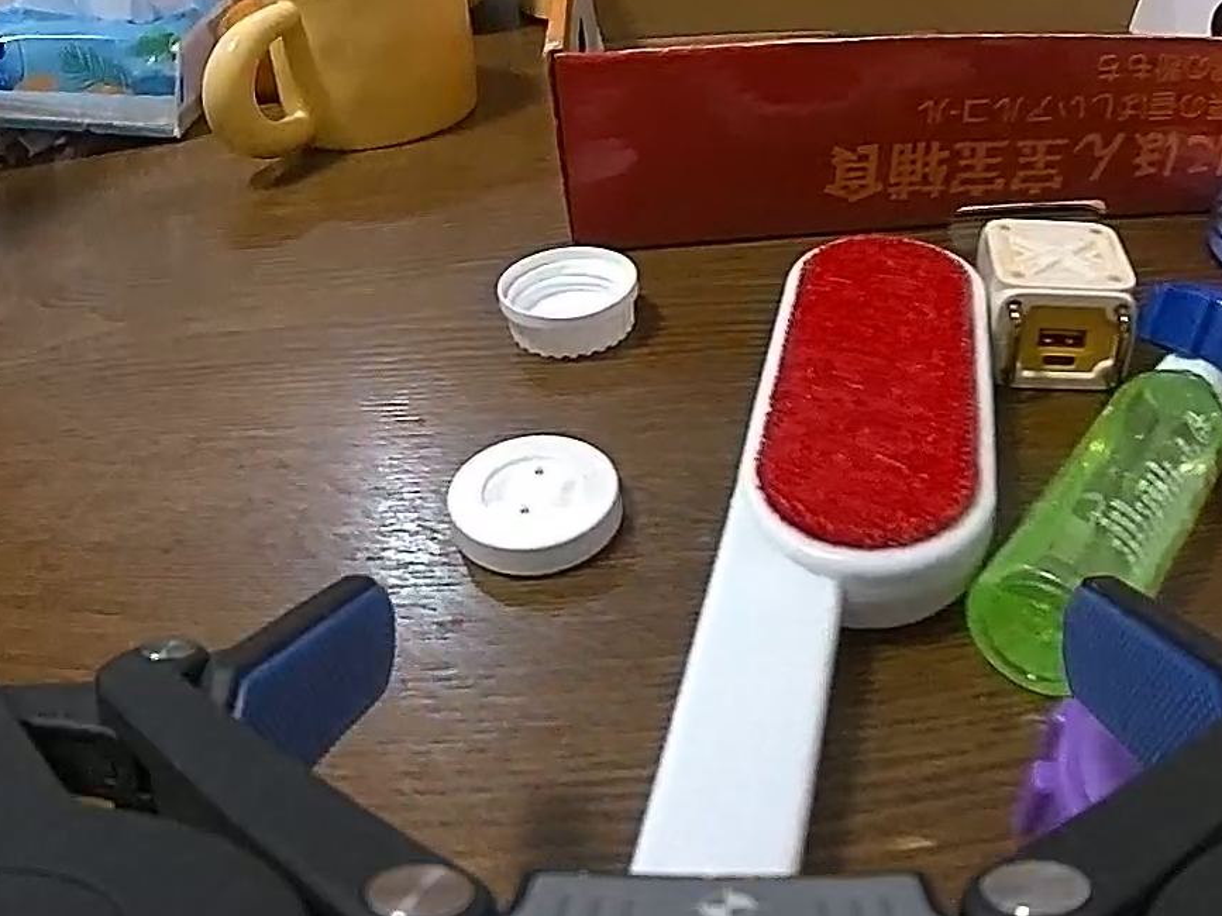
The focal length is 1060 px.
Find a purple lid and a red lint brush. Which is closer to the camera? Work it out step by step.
Purple lid: at (1084, 764), depth ≈ 16.0 cm
Red lint brush: at (864, 478), depth ≈ 21.2 cm
Depths: 16.0 < 21.2
Closer to the camera: purple lid
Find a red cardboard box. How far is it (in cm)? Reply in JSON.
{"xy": [833, 76], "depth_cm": 32.6}
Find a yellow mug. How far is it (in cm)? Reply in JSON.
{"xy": [364, 33], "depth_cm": 42.0}
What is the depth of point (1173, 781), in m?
0.07
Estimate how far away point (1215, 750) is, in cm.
7.6
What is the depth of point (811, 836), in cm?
17.1
